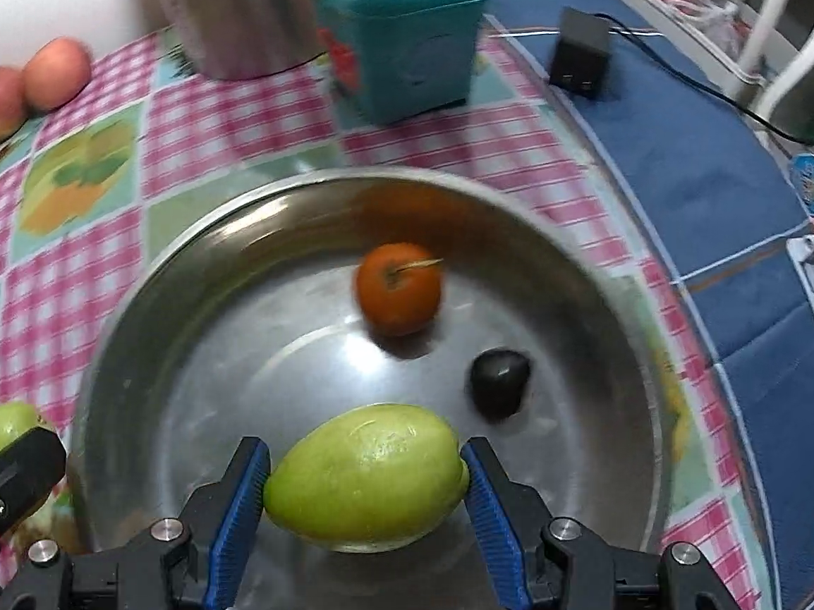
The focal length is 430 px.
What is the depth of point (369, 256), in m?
0.167
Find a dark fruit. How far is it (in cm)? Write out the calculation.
Position in the image: (499, 381)
Edges: (468, 377), (526, 391)
Size in the image = sqrt((526 - 468)^2 + (391 - 377)^2) = 60 px
Real size ≈ 2.3 cm
Distance from the camera = focal length * real size / size in the image = 430 * 2.3 / 60 = 16.5 cm
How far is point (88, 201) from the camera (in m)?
0.233
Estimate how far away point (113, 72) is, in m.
0.295
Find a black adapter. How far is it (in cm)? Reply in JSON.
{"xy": [578, 53], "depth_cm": 19.8}
